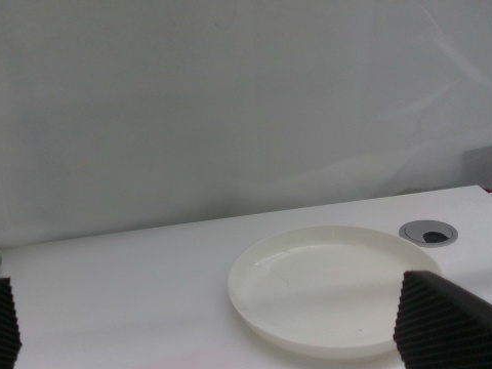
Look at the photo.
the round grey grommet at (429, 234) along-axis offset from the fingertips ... 0.346m
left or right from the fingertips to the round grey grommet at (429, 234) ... right
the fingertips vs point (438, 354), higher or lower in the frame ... higher
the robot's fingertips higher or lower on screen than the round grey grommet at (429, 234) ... lower
